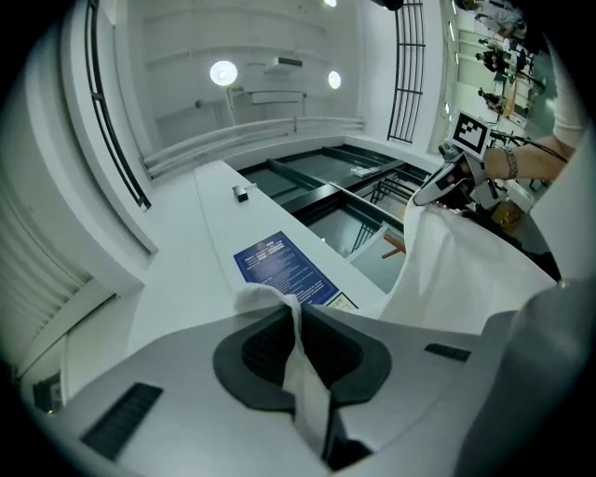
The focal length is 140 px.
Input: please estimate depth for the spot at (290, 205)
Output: 57.2in
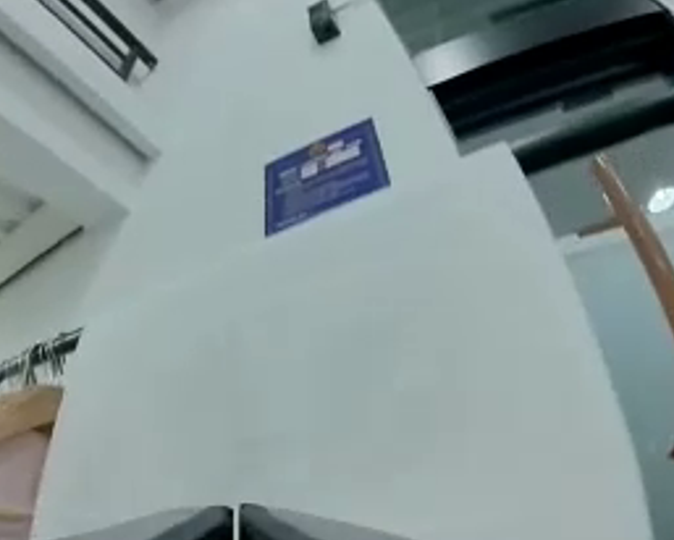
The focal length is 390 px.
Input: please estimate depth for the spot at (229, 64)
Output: 60.7in
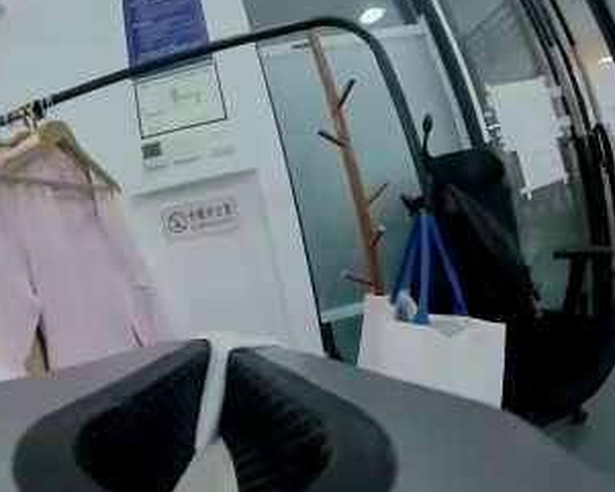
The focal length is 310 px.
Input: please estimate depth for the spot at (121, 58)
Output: 31.9in
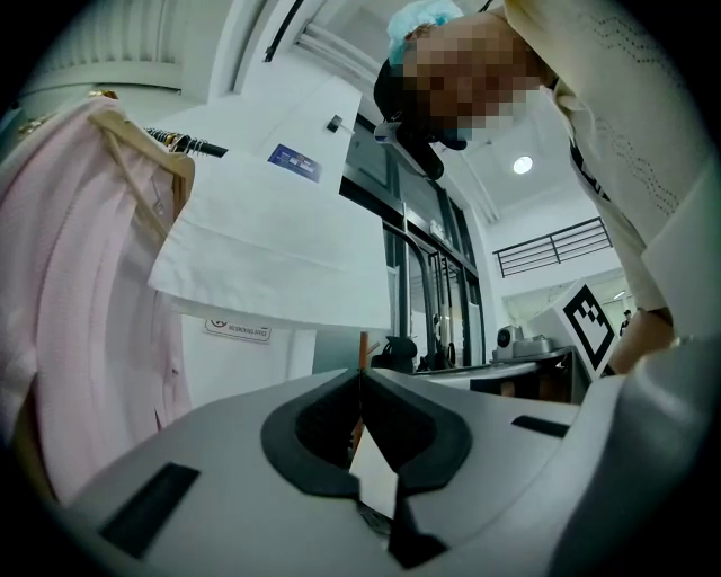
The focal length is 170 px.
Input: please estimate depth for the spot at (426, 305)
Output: 21.3in
